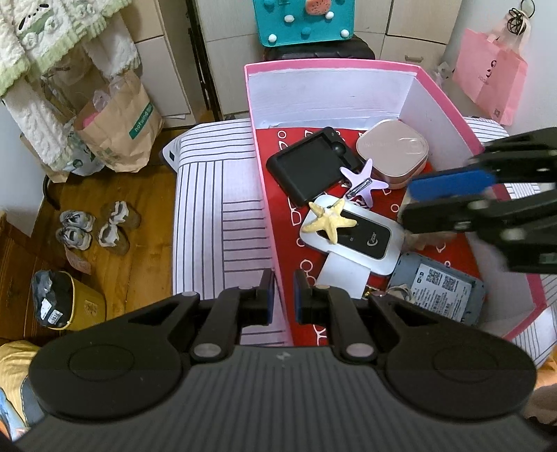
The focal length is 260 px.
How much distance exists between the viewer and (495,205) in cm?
9.0

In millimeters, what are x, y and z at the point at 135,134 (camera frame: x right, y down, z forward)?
(-548, -305, 843)

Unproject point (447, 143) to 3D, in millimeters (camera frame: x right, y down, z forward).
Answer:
(179, -78, 232)

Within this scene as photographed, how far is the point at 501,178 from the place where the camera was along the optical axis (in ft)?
0.40

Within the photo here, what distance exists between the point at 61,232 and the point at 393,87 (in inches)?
52.64

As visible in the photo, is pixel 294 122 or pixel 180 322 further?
pixel 294 122

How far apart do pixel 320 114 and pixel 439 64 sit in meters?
1.12

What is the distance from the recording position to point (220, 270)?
24.3cm

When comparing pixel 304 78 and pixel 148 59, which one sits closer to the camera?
pixel 304 78

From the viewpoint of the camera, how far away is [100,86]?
29.64 inches

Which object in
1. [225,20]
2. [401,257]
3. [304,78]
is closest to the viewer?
[401,257]

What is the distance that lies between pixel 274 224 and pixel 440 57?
123.7cm

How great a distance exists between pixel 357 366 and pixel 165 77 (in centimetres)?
122.4

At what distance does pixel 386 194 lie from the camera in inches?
10.38

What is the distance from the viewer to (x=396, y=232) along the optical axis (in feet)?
0.78

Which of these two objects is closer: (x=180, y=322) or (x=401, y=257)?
(x=180, y=322)

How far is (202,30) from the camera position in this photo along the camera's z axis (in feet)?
2.37

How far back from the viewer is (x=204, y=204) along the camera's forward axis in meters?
0.28

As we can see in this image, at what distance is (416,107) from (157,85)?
1115mm

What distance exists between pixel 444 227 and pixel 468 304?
0.14m

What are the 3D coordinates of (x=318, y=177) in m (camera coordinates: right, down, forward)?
(0.039, -0.040, 0.266)

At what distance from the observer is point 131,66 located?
2.615 feet

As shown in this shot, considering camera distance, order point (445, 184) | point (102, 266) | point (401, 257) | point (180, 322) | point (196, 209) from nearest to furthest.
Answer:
point (180, 322), point (445, 184), point (401, 257), point (196, 209), point (102, 266)
